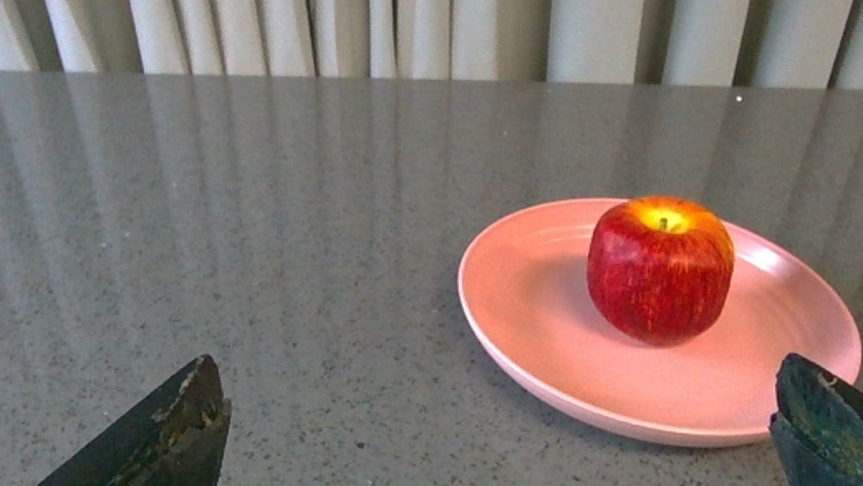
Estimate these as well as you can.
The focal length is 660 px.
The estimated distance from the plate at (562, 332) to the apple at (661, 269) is 69 millimetres.
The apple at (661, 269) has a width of 66 millimetres.
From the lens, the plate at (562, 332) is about 349 millimetres away.
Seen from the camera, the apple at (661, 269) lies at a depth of 302 millimetres.
